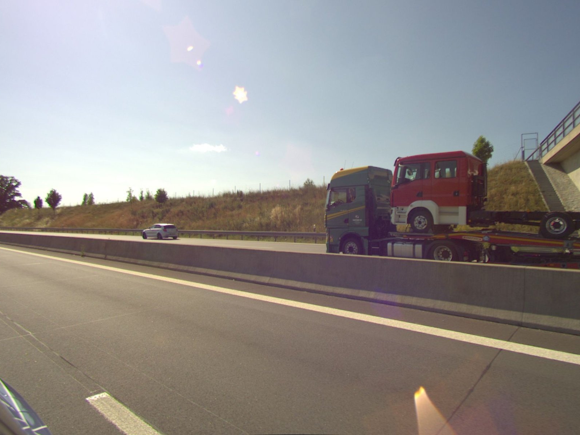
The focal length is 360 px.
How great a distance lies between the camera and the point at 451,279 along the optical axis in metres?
5.70

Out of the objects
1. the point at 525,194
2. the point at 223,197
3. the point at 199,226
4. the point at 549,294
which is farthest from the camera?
the point at 223,197

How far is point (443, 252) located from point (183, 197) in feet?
166

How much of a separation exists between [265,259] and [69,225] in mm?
73451

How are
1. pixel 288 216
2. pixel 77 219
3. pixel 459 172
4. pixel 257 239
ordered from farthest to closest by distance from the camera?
pixel 77 219 → pixel 288 216 → pixel 257 239 → pixel 459 172

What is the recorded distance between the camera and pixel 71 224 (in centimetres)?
6861

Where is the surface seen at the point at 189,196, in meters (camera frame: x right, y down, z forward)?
(-15.27, -3.08, 55.29)

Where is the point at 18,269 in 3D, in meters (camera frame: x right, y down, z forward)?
(-8.36, 1.56, 11.32)

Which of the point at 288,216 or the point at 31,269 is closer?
the point at 31,269

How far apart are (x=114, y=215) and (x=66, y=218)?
67.9ft

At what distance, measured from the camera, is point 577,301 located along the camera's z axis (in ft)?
15.0

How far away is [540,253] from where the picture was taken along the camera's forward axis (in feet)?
34.6

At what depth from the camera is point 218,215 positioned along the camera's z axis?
43798 mm

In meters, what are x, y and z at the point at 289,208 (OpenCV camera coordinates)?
(-0.02, -0.93, 36.96)

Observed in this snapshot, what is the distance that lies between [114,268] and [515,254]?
40.6 feet

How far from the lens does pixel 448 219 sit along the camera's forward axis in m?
11.9

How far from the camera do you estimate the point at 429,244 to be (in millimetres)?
12358

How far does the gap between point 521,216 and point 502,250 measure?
112 centimetres

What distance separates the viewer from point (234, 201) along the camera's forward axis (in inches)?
1816

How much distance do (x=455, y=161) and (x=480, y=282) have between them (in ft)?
23.9

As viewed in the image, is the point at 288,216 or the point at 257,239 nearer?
the point at 257,239

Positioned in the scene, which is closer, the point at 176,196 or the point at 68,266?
the point at 68,266

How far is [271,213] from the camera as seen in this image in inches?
1472
